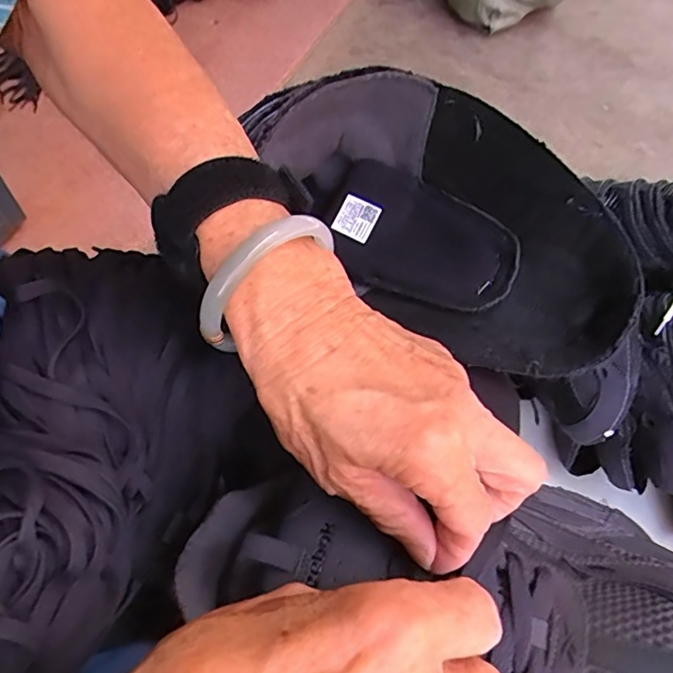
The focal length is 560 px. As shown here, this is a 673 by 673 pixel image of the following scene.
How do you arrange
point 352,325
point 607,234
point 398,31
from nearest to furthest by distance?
point 352,325 → point 607,234 → point 398,31

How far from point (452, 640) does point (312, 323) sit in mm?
110

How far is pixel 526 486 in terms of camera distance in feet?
0.69

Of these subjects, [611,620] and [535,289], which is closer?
[611,620]

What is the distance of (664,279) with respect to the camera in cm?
71.8

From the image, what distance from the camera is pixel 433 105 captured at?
1.176 ft

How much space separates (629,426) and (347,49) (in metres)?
1.00

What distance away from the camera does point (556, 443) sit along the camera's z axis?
69.4 centimetres

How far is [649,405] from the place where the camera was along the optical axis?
61.2 cm

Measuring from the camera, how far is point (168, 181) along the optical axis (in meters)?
0.22

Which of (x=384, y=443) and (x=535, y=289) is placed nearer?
(x=384, y=443)

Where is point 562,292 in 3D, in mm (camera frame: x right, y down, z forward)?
(137, -27, 337)

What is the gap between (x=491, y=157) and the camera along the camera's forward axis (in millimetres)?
346

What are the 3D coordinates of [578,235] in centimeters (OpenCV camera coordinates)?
(14.1, -5.9, 32.4)

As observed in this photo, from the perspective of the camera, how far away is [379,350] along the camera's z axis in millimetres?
206

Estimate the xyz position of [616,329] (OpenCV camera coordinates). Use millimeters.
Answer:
(156, -4, 308)

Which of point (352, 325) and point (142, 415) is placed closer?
point (352, 325)

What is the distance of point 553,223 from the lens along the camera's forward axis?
1.073 ft

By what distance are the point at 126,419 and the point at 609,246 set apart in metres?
0.28

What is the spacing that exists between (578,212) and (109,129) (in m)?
0.25

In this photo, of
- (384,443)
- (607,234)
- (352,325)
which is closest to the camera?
(384,443)

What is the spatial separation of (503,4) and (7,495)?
1336 millimetres

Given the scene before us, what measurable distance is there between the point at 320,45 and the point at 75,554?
1199 millimetres
